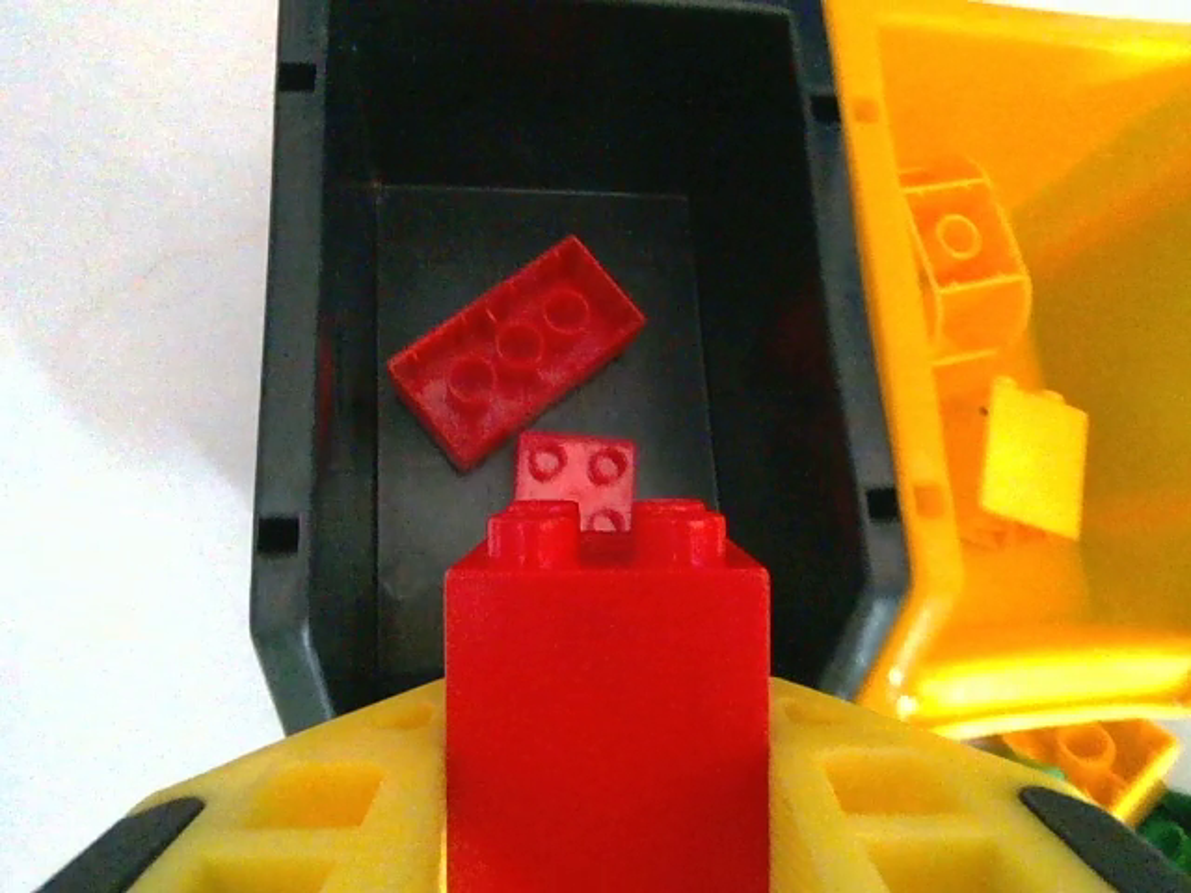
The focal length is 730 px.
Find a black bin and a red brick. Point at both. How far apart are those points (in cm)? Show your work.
Black bin: pixel (298, 373), depth ≈ 13.1 cm
Red brick: pixel (607, 707), depth ≈ 7.3 cm
Gap across the image ≈ 6.7 cm
Depth gap = 13.1 − 7.3 = 5.8 cm
Straight-line distance = √(gap across the image² + depth gap²) = √(6.7² + 5.8²) = 8.9 cm
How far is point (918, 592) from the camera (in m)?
0.142
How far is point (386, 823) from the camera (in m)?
0.060
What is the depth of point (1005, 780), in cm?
6.5
